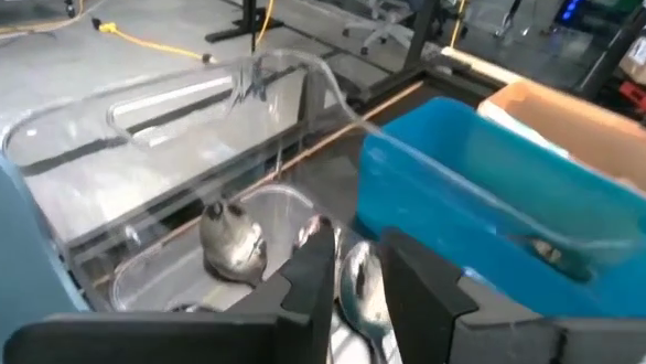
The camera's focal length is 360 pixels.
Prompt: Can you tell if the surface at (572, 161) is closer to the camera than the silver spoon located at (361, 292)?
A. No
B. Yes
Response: A

